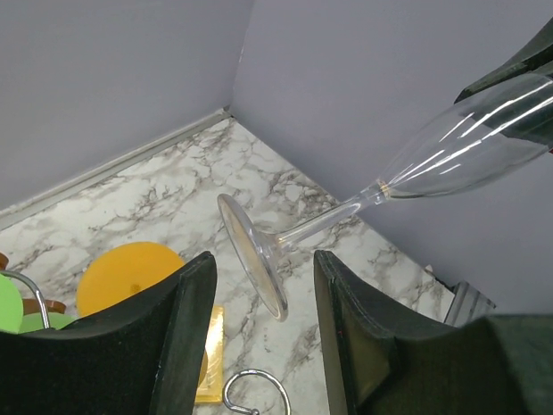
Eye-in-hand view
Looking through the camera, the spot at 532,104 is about 0.218 m away.
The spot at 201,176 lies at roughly 0.776 m from the camera.
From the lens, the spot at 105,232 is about 0.628 m away.
